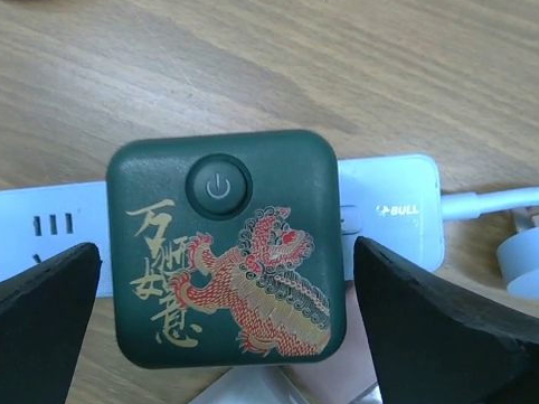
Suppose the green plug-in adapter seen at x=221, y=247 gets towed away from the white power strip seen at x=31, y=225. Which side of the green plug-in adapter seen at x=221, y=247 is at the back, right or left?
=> left
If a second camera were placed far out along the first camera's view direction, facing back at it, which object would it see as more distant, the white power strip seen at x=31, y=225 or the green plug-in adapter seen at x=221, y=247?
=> the green plug-in adapter
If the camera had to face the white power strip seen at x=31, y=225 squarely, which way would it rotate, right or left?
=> left
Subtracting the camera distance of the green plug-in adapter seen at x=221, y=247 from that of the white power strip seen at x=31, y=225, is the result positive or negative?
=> positive
